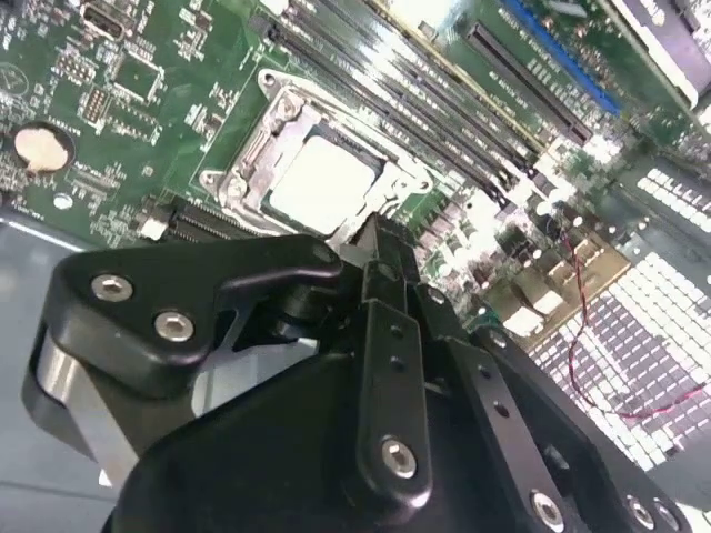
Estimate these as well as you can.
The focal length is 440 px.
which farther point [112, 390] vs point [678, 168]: Point [678, 168]
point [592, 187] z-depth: 25.6 centimeters
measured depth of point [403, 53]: 19.4 centimeters
